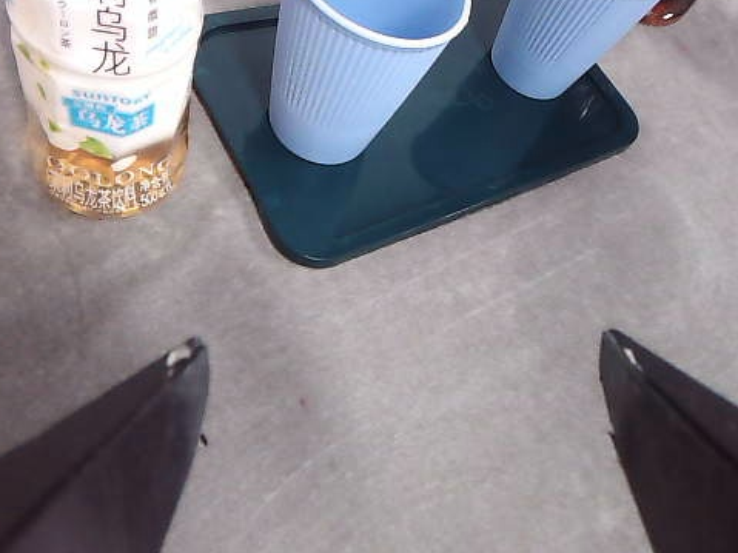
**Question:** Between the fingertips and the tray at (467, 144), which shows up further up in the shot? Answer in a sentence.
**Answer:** In the shot, the tray at (467, 144) appears further up.

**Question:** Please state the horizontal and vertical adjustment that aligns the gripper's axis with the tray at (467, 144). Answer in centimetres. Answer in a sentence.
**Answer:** It's 3.5 cm to the right and 4.8 cm down in the gripper's frame.

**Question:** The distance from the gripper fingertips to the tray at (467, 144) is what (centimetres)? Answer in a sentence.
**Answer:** The straight-line distance between the gripper tips and the tray at (467, 144) is 29.2 cm.

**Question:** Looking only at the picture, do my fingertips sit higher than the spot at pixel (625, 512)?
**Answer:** Yes.

